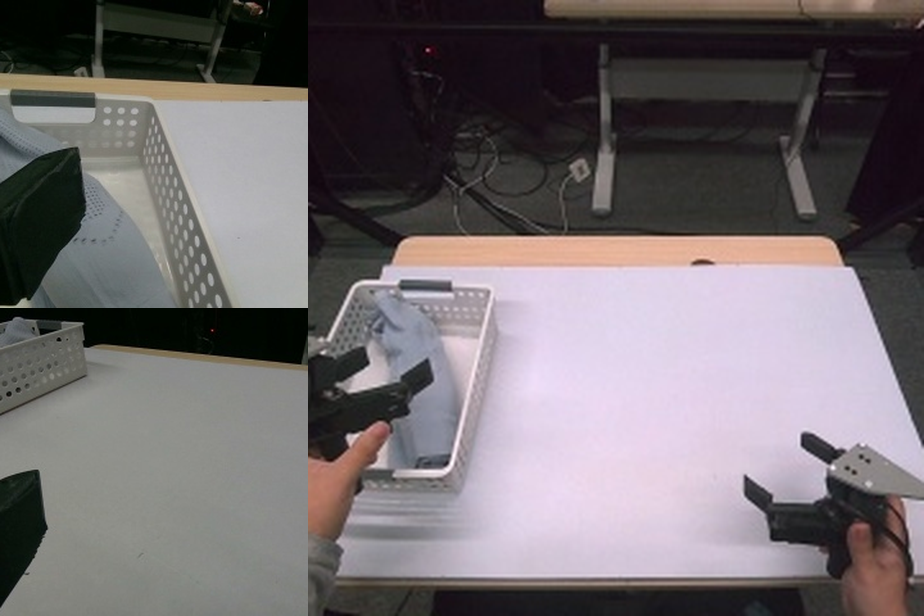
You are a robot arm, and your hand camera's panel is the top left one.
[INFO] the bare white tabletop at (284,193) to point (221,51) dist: 2.14 meters
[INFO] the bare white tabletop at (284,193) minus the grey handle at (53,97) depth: 0.07 meters
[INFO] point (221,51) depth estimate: 2.26 meters
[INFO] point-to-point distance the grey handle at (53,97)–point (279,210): 0.29 meters
